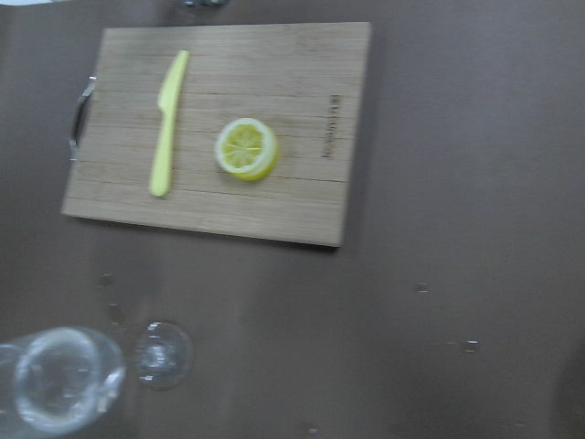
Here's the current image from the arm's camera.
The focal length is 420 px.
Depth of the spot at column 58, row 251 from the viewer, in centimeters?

50.6

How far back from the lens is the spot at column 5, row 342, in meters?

0.502

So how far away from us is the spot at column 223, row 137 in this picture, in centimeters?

43.6

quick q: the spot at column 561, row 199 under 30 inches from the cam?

yes

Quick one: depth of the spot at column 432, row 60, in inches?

17.1

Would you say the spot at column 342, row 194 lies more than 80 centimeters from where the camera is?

no

